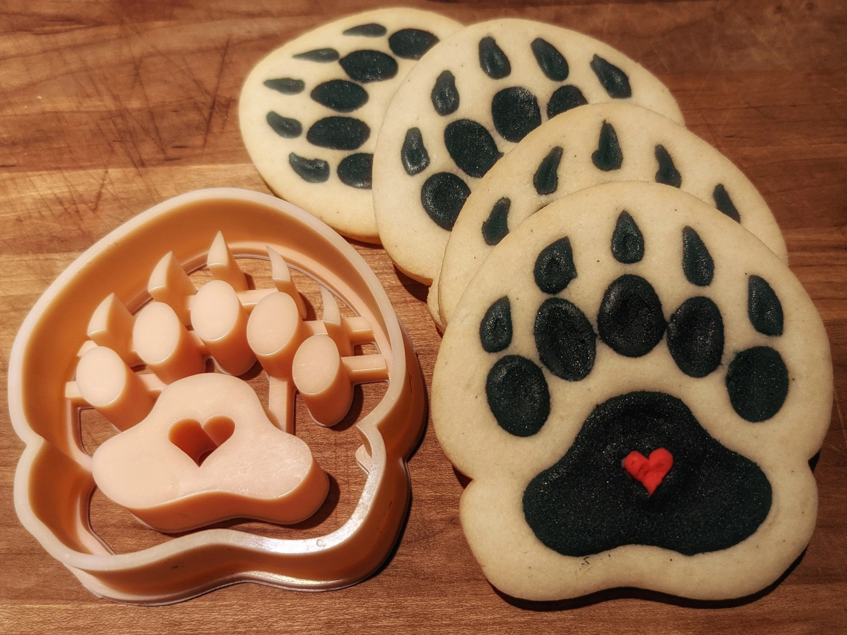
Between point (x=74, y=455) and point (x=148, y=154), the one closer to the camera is point (x=74, y=455).
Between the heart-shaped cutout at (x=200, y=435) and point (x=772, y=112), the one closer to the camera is the heart-shaped cutout at (x=200, y=435).
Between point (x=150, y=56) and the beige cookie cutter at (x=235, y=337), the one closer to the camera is the beige cookie cutter at (x=235, y=337).
